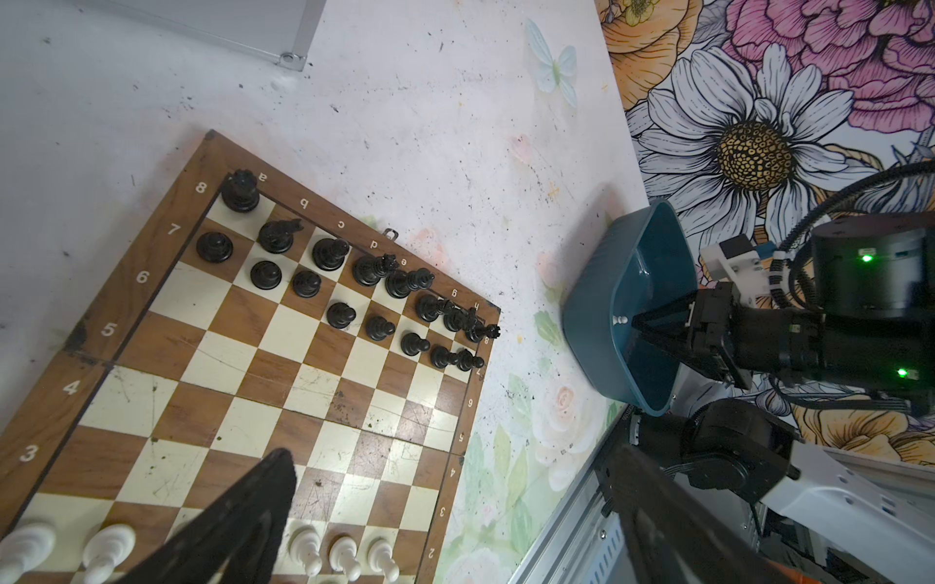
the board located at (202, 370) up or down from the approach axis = down
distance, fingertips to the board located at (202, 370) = 151 mm
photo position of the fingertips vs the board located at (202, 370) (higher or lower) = lower
